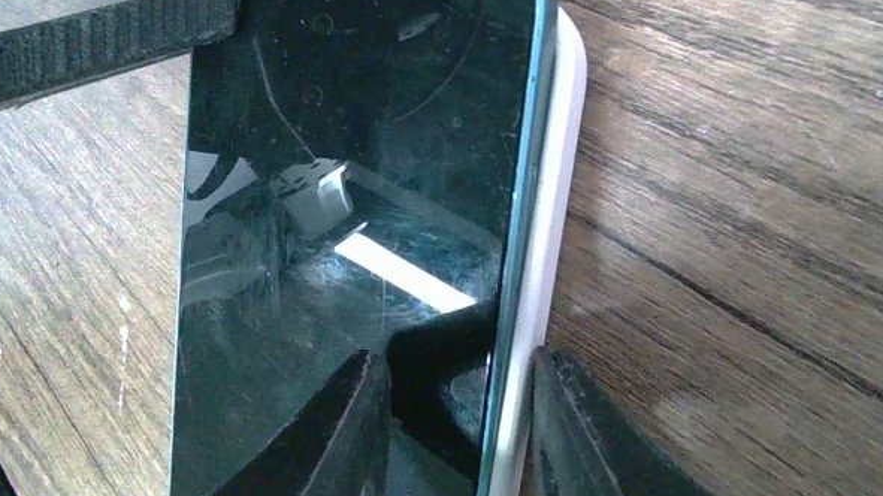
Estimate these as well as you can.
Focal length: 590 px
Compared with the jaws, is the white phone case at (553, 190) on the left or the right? Right.
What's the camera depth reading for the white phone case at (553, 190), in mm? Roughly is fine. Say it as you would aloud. Ninety millimetres.
